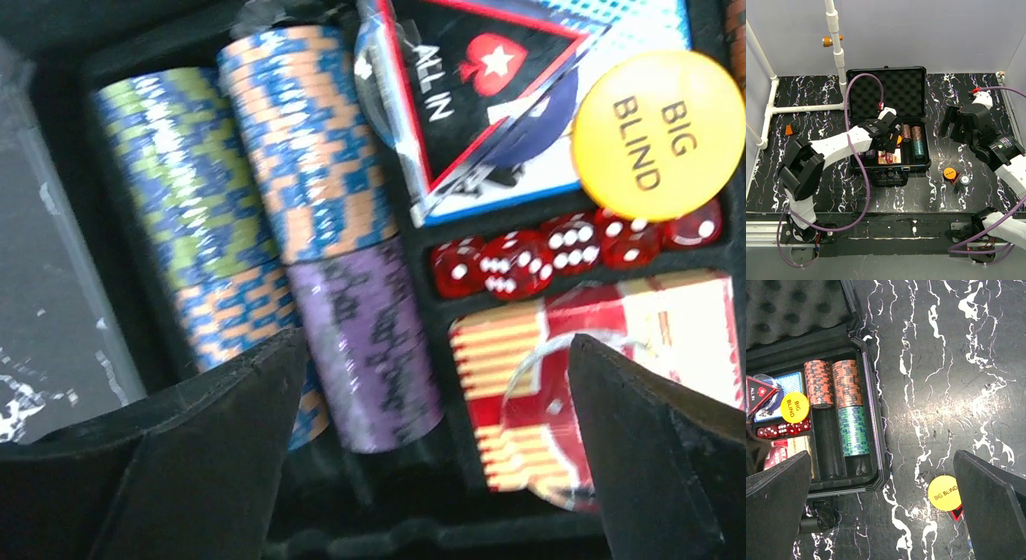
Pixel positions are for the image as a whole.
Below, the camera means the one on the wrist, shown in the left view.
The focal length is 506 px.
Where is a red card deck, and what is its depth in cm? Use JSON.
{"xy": [656, 338], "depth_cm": 16.0}
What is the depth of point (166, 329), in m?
0.185
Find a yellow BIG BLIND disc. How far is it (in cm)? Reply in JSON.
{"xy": [659, 135], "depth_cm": 14.6}
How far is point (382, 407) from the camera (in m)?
0.168
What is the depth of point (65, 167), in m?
0.162
